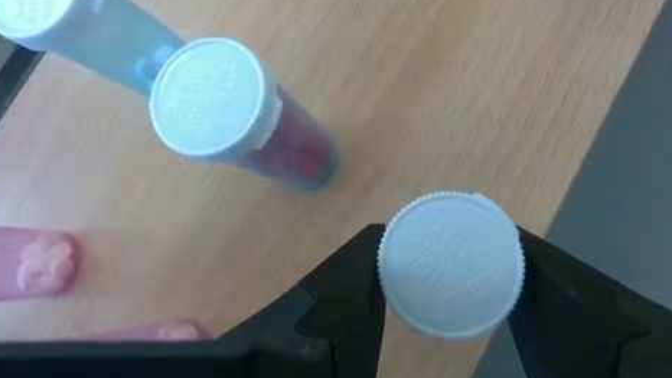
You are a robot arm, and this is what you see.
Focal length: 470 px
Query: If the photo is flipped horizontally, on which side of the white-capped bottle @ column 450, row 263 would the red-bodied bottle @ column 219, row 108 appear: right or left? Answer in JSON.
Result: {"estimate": "right"}
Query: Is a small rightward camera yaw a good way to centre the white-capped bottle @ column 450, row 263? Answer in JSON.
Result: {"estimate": "yes"}
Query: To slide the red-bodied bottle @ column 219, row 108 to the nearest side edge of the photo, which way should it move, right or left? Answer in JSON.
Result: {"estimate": "left"}
